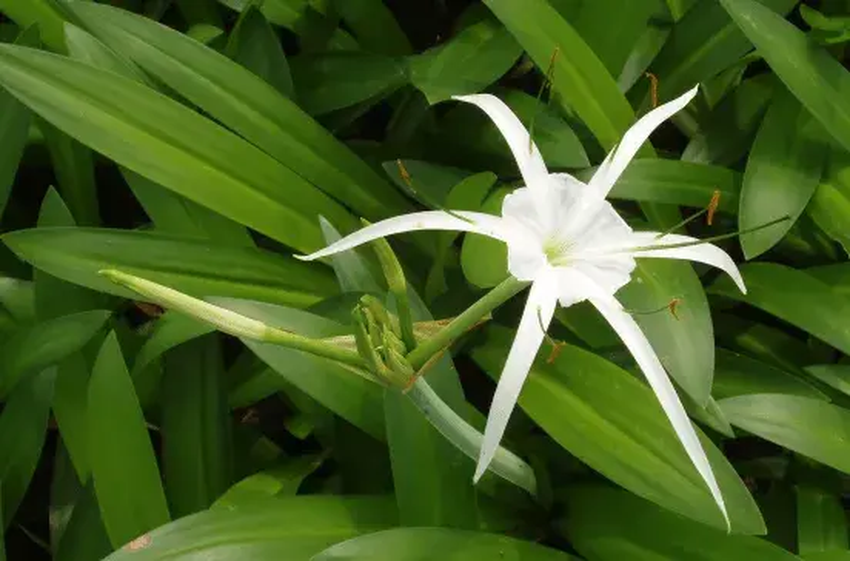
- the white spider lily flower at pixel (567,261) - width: 7 inches
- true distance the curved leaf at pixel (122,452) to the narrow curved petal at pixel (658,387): 12 inches
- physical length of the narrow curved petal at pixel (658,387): 3 inches
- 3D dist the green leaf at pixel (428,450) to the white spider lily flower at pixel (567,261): 7 inches
